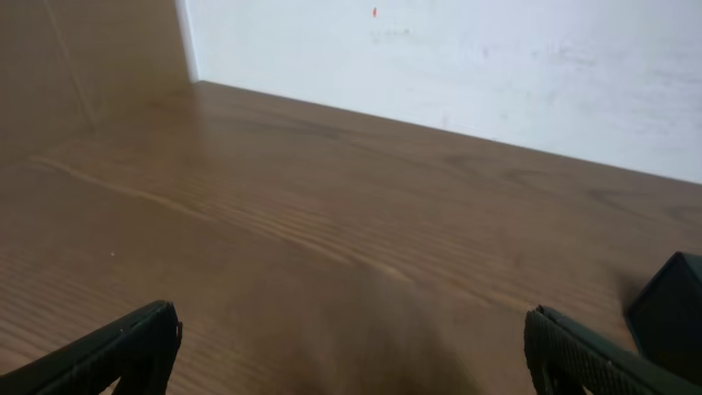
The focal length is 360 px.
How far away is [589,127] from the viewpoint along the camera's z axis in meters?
0.53

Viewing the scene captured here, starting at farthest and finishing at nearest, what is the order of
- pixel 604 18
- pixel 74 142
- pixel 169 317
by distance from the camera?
pixel 74 142, pixel 604 18, pixel 169 317

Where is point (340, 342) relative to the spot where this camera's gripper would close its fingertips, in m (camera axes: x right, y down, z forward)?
(-0.010, 0.081, 0.187)

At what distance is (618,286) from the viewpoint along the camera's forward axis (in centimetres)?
35.2

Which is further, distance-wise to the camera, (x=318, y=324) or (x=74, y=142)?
(x=74, y=142)

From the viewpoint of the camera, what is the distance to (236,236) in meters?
0.37

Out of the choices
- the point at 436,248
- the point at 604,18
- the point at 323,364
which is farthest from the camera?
the point at 604,18

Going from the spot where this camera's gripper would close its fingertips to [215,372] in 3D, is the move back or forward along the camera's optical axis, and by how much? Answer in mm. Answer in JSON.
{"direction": "forward", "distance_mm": 161}

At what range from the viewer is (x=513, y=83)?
20.99 inches

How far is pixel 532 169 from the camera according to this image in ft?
1.72

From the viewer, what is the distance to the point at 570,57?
49.1cm

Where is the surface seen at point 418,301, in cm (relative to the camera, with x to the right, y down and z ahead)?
(5.8, 9.3, 32.1)

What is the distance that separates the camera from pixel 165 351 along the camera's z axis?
3.54 inches

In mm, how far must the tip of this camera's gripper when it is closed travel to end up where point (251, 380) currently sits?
199

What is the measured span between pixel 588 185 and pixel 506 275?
251 millimetres

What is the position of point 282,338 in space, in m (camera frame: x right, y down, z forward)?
(-0.057, 0.112, 0.282)

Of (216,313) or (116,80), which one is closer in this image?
(216,313)

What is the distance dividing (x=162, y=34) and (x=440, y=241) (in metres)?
0.58

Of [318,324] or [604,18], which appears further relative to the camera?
[604,18]

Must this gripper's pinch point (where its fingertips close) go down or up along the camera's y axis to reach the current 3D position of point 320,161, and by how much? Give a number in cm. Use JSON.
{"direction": "up", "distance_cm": 8.4}

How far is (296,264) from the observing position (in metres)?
0.34

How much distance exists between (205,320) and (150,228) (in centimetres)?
13.9

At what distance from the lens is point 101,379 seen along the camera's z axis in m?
0.07

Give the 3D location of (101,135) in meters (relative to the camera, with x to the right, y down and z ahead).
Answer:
(-0.368, -0.091, 0.513)

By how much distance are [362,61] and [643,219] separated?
456 millimetres

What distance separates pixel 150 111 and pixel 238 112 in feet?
0.46

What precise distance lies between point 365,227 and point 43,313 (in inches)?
11.48
